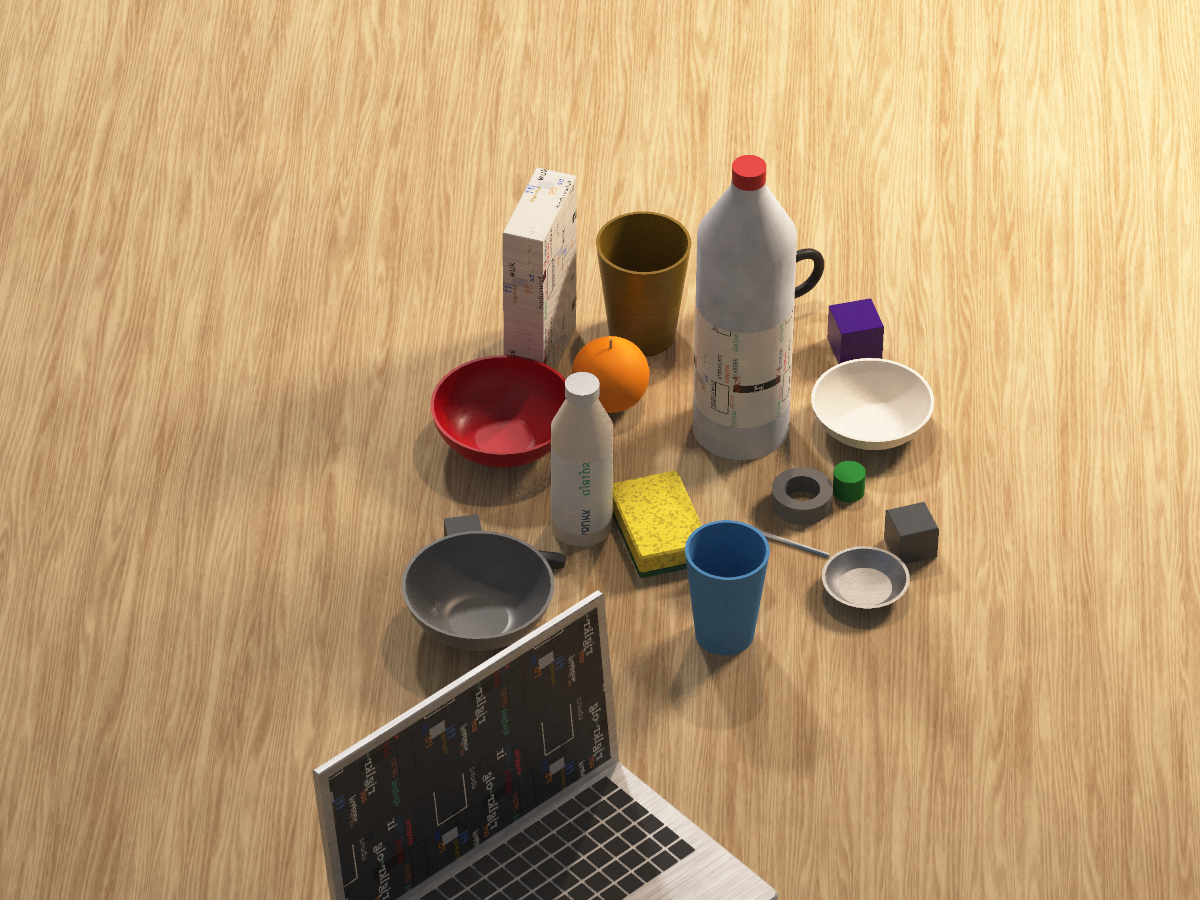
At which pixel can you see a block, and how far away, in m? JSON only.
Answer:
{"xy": [855, 330], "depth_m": 4.627}

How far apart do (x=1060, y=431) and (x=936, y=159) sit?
0.393 m

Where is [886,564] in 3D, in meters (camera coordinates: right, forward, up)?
(0.253, 4.451, -0.101)

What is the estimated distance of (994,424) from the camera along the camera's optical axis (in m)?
4.596

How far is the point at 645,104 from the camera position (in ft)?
16.156

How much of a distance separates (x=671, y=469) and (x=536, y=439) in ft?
0.416

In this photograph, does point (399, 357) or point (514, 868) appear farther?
point (399, 357)

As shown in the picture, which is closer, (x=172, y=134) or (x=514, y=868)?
(x=514, y=868)

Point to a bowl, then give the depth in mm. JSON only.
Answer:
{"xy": [865, 577], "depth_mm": 4447}

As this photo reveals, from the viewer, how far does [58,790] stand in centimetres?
426.3

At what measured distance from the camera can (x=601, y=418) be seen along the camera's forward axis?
4396 mm

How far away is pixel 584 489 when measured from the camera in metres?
4.430

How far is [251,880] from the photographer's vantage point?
164.99 inches

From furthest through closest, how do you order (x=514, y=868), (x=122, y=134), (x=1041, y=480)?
(x=122, y=134)
(x=1041, y=480)
(x=514, y=868)

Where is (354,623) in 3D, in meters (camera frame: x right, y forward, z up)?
(-0.215, 4.408, -0.152)

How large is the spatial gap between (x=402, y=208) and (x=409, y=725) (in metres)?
0.875

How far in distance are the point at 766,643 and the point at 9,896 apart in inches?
27.54

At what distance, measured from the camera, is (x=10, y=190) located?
4.826 m

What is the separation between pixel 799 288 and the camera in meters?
4.694
